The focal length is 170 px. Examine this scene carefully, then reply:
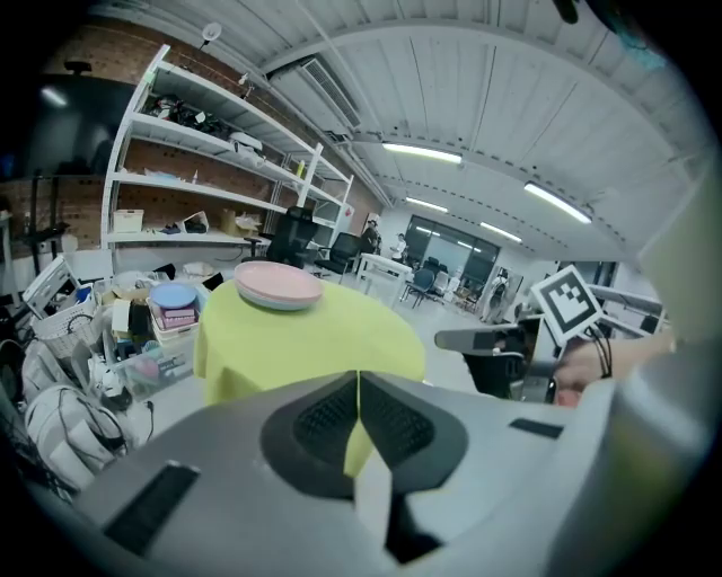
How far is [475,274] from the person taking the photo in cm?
472.4

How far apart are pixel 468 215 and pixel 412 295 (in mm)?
3178

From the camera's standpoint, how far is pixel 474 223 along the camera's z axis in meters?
4.49

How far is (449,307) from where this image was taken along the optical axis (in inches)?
179.46

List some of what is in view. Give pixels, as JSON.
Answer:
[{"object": "shelves", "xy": [216, 109]}]

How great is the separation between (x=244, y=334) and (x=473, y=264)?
5.92 metres

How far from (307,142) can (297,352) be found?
3309 millimetres

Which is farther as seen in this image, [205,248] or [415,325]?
[415,325]

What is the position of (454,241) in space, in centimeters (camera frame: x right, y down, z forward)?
(297.6, -146.4, 478.5)

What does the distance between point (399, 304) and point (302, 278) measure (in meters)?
2.94

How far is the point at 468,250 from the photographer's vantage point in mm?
4663

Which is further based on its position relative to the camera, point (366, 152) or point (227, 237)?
point (366, 152)

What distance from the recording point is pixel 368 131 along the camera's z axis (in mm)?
2396

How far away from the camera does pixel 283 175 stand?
1692 mm

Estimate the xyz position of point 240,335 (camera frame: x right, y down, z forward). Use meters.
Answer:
(-0.205, 0.082, 0.258)

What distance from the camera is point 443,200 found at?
4216mm

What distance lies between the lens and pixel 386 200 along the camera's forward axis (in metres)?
4.97

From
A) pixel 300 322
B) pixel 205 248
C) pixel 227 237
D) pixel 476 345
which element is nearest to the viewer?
pixel 476 345
